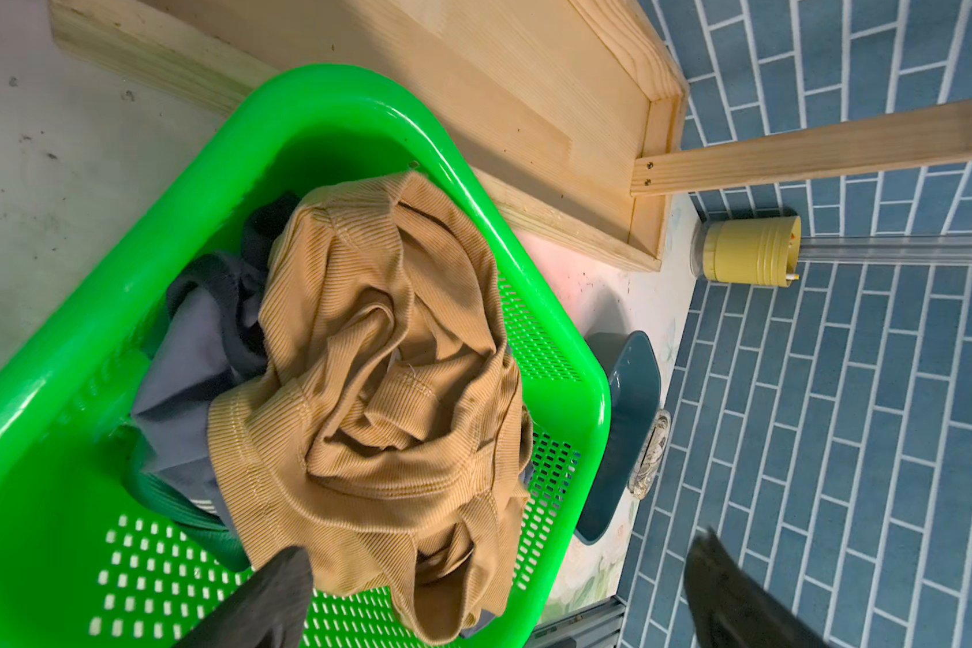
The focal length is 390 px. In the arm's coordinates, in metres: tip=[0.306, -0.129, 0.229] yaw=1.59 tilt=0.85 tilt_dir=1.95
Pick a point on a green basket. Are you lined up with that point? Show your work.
Green basket: pixel (74, 569)
Where the gripper would land if lowered straight down: (311, 418)
Offset right in the image ≈ -0.079 m
Offset up in the image ≈ -0.057 m
Image right, in the arm's axes = (cos(yaw), sin(yaw)) = (cos(1.59), sin(1.59)) = (-0.019, 1.000)
Image up, in the arm's axes = (-sin(yaw), cos(yaw)) = (-1.000, -0.019)
Move = offset right × image right + offset up × image up = -0.079 × (-0.019, 1.000) + (-0.057) × (-1.000, -0.019) = (0.059, -0.078) m
Target = tip + move = (0.306, -0.129) + (0.059, -0.078) = (0.365, -0.207) m
Distance to move = √(0.059² + (-0.078)²) = 0.098 m
Lined up (within 0.02 m)? 0.098 ≥ 0.02, so no
